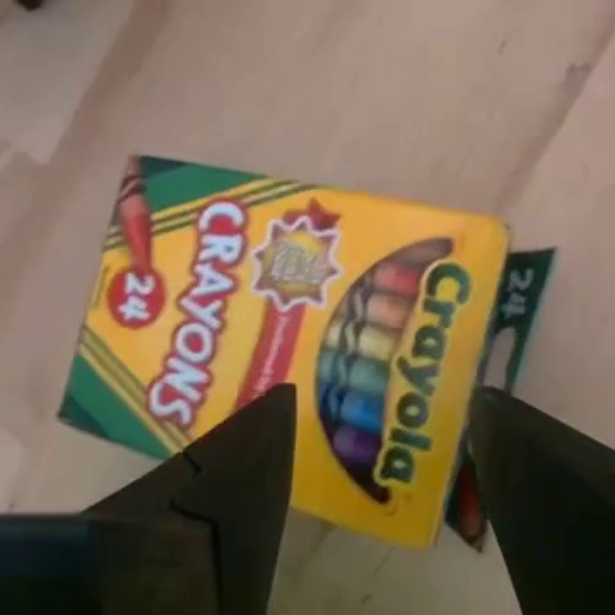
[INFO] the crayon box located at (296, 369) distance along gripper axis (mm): 10
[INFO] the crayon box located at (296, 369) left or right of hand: left
